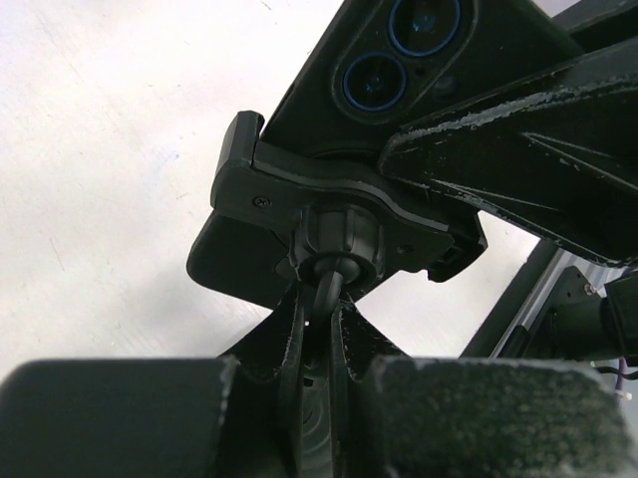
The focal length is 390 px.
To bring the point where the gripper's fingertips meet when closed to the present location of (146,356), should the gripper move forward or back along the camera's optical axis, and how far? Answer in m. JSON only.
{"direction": "forward", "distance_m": 0.107}

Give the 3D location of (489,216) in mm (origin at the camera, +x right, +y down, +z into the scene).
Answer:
(189, -32, 437)

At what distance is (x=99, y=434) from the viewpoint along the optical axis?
3.1 centimetres

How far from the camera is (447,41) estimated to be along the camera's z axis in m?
0.093

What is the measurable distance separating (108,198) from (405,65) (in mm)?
249

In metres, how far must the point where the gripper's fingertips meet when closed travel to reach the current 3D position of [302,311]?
0.039

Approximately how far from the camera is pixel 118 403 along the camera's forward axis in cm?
3.2

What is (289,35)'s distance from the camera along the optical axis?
0.398m

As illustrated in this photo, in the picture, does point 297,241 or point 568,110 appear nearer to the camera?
point 568,110

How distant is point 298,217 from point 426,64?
0.057m

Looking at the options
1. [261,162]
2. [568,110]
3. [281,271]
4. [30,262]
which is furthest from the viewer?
[30,262]

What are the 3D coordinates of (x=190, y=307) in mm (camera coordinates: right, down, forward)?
(-93, 44, 277)

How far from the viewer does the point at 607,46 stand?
0.100 meters

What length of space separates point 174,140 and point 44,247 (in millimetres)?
122

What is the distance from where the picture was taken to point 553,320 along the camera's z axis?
419 mm

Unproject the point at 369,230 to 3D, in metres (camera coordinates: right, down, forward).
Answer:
(0.015, -0.005, 0.120)

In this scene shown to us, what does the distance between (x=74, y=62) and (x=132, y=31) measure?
5.7 cm

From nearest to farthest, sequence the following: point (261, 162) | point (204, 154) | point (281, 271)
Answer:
1. point (261, 162)
2. point (281, 271)
3. point (204, 154)

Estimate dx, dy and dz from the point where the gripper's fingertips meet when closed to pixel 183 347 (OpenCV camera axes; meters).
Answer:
(-0.093, 0.053, 0.118)

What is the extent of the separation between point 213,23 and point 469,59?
342 mm

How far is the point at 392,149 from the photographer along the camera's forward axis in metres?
0.110

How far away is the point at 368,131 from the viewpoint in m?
0.115

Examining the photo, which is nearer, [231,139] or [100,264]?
[231,139]

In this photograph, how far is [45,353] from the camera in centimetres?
23.5

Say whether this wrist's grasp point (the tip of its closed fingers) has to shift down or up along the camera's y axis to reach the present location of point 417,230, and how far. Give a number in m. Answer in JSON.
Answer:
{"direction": "up", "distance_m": 0.022}

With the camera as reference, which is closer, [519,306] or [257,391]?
[257,391]

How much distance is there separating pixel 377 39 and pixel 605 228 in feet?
0.280
